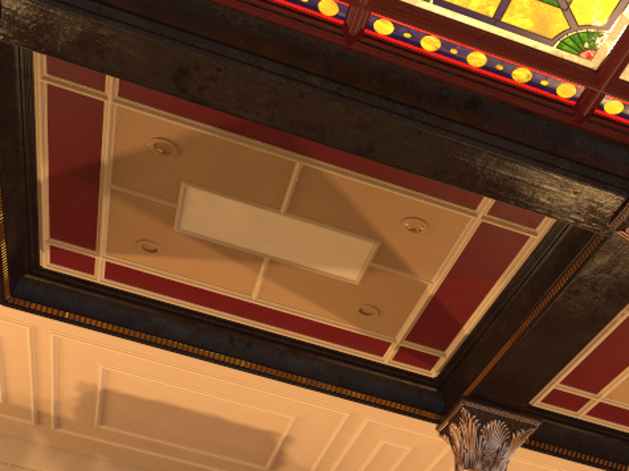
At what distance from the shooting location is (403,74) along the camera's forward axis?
6.23 metres

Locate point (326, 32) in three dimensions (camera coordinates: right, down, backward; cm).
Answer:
(5, -97, -617)

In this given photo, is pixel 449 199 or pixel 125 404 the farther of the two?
pixel 125 404

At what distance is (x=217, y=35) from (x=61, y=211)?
2534 mm

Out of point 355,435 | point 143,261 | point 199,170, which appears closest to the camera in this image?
point 199,170

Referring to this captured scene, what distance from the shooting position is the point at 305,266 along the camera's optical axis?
8.14 m

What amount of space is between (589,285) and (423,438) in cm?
382

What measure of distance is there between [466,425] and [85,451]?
17.7 feet

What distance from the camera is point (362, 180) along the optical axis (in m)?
7.16

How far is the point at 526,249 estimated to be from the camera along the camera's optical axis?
24.2 feet

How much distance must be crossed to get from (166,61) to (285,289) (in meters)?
2.61

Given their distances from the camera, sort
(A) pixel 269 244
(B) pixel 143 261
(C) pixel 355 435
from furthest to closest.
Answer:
(C) pixel 355 435
(B) pixel 143 261
(A) pixel 269 244

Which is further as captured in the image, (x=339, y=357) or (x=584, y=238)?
(x=339, y=357)

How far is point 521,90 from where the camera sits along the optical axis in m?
6.23

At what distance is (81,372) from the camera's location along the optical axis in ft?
35.2

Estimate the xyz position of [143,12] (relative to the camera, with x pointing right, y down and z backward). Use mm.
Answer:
(-829, -1023, -6106)

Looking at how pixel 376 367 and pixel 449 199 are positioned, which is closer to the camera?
pixel 449 199

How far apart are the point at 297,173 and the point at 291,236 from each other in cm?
70

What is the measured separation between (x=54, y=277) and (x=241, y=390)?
2.18 meters

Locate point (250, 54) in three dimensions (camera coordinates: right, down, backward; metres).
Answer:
(-0.32, -0.85, -6.14)

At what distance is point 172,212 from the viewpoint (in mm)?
7933

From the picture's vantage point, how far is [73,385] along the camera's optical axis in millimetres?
11013

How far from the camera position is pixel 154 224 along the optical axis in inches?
319
